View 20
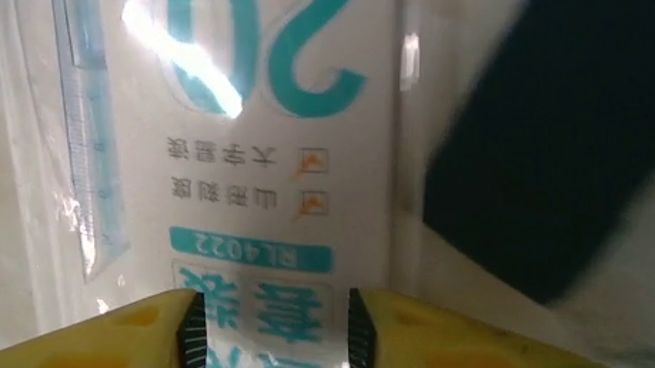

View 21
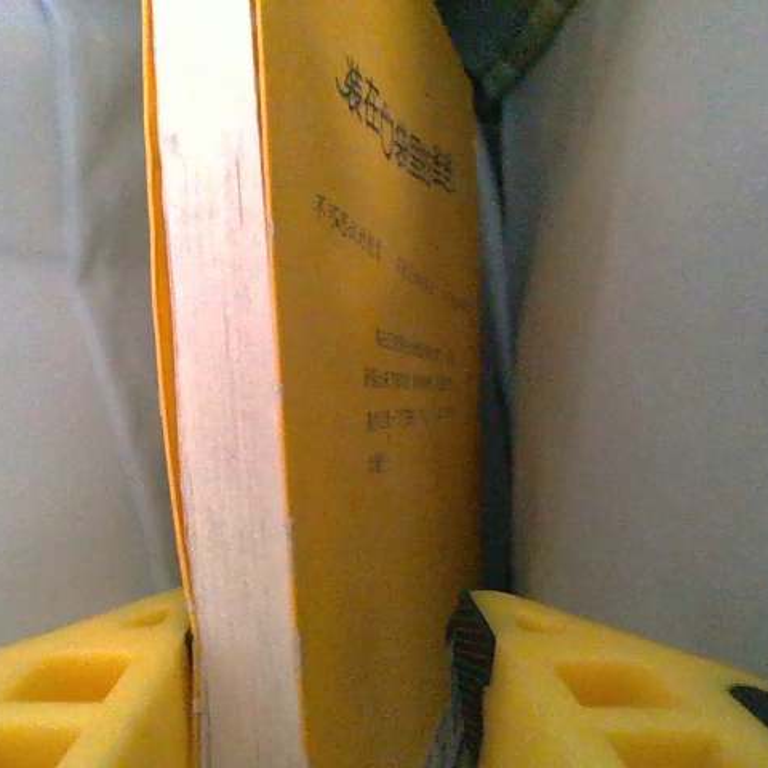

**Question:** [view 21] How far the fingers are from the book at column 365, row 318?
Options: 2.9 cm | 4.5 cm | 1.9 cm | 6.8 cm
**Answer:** 4.5 cm

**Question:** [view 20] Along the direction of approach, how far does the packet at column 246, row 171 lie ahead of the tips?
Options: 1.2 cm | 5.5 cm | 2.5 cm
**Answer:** 1.2 cm

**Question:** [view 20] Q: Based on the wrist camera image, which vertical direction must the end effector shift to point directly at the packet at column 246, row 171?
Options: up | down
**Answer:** up

